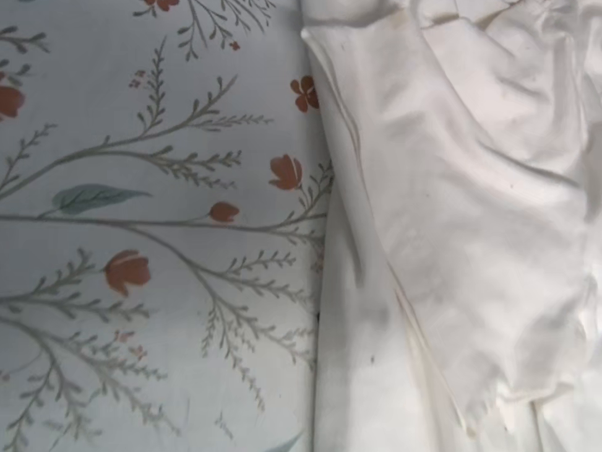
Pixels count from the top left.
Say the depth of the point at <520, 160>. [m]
That's 0.225 metres.
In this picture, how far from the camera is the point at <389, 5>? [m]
The depth is 0.226 metres.
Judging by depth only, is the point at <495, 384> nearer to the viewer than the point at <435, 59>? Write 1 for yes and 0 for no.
1
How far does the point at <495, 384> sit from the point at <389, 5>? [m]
Best guess: 0.190 metres.
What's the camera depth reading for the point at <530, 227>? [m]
Somewhere near 0.203 metres.
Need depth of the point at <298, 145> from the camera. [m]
0.204 metres, roughly.
